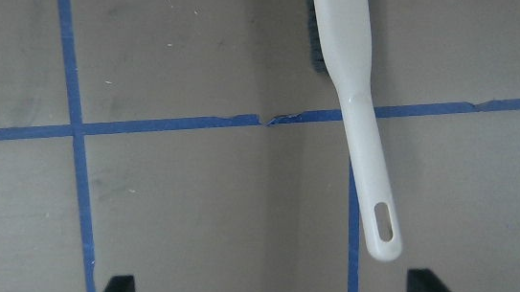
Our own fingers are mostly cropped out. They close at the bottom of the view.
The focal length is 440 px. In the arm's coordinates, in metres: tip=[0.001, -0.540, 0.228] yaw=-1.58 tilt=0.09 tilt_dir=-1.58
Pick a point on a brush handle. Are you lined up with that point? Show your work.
Brush handle: pixel (380, 223)
Spot straight below the gripper: (228, 162)
Error right in the picture ≈ 0.102 m
Error up in the picture ≈ -0.031 m
Picture right, in the arm's axes = (cos(yaw), sin(yaw)) = (cos(-1.58), sin(-1.58)) = (-0.009, -1.000)
Picture up, in the arm's axes = (-sin(yaw), cos(yaw)) = (1.000, -0.009)
Move = error right × picture right + error up × picture up = 0.102 × (-0.009, -1.000) + (-0.031) × (1.000, -0.009) = (-0.032, -0.102) m
New position = tip + move = (0.001, -0.540) + (-0.032, -0.102) = (-0.031, -0.642) m
Length of the move = √((-0.032)² + (-0.102)²) = 0.107 m
Lined up (within 0.02 m)? 0.107 ≥ 0.02, so no
